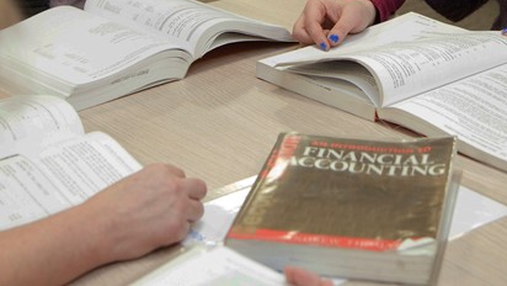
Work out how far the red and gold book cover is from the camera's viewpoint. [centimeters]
~118.1 cm.
